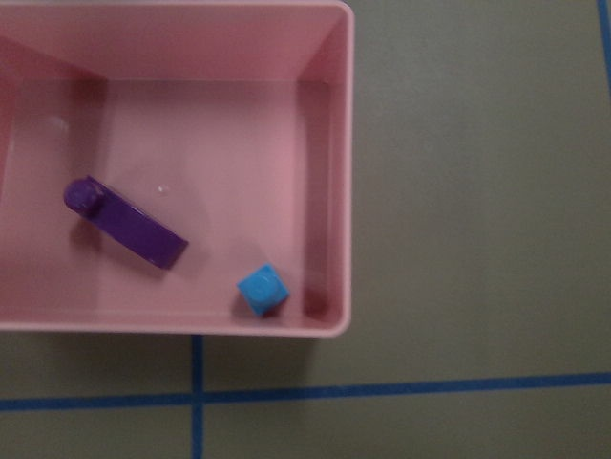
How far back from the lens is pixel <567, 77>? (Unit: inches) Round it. Roughly 17 in.
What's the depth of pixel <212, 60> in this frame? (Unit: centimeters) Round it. The depth is 39 cm.
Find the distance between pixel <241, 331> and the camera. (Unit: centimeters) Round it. Approximately 29 cm.
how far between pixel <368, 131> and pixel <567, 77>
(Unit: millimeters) Just about 201 mm.
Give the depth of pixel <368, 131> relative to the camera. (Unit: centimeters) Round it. Approximately 42 cm.
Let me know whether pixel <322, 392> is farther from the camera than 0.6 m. no
